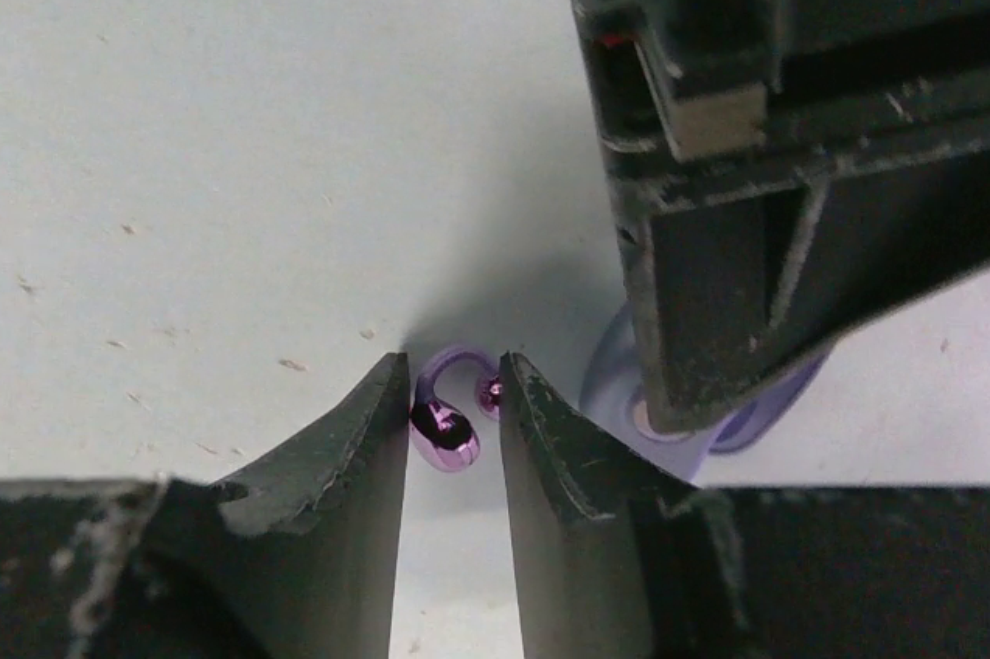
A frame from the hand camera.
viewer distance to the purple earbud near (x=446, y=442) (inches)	6
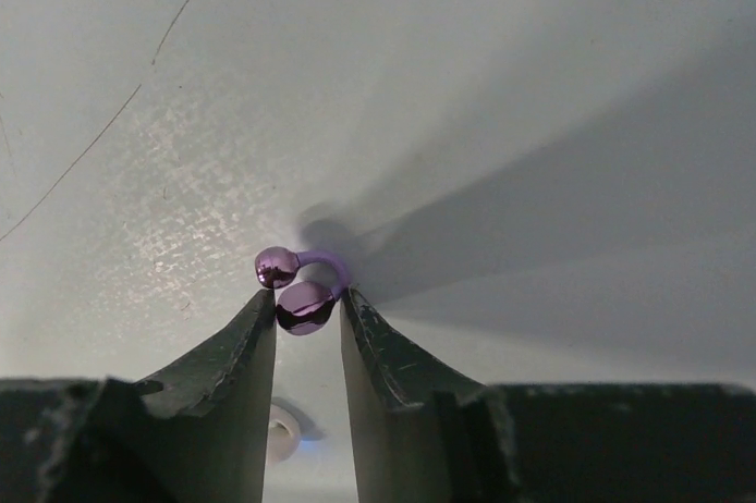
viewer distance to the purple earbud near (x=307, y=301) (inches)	6
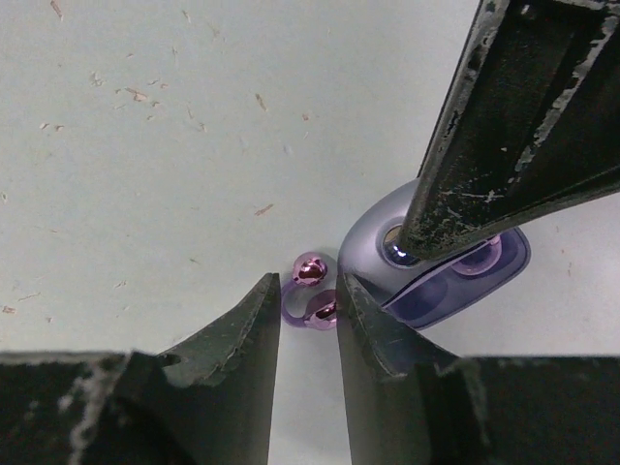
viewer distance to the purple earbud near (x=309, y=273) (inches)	6
